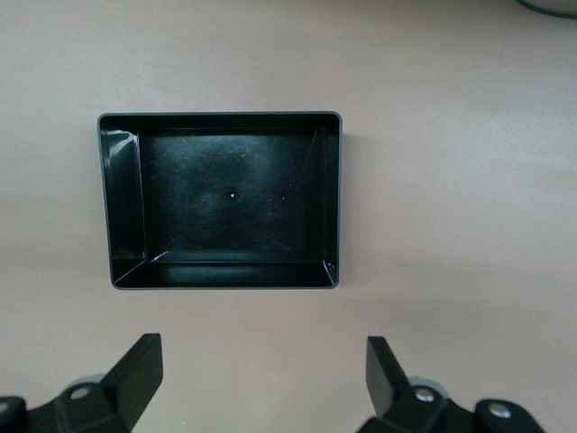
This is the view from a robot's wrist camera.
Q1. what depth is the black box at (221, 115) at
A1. 46.6cm

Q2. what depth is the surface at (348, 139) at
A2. 55.2cm

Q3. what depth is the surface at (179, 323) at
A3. 59.8cm

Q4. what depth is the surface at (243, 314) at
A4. 59.5cm

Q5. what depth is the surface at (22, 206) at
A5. 56.7cm

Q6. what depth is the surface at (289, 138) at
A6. 55.2cm

